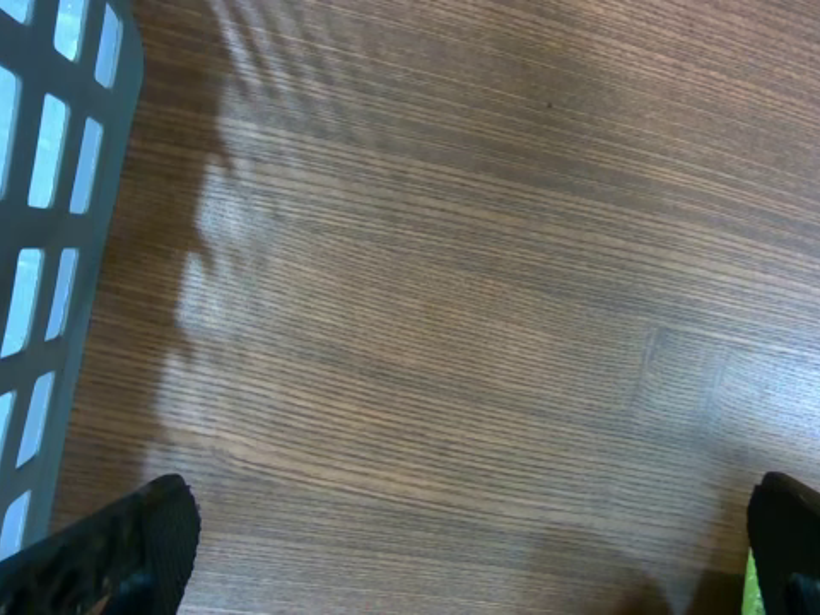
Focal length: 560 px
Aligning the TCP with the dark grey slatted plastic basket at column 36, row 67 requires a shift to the left.
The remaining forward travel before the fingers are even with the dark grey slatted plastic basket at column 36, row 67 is 3 in.
